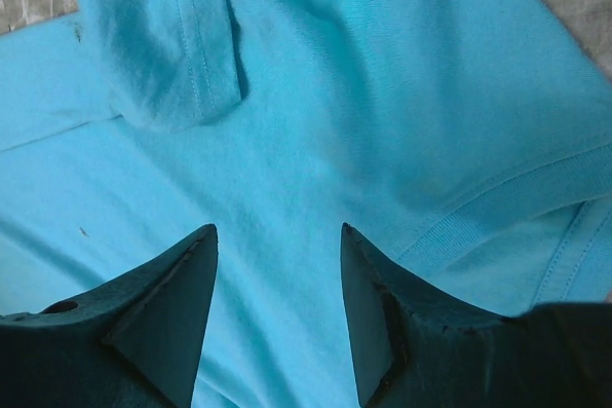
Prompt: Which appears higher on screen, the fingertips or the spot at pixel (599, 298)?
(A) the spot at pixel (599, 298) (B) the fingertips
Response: B

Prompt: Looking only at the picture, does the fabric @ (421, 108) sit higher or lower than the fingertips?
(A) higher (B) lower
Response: A

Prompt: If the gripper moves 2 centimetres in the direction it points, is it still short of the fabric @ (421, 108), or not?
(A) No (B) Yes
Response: B

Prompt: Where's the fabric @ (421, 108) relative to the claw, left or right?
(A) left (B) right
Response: B

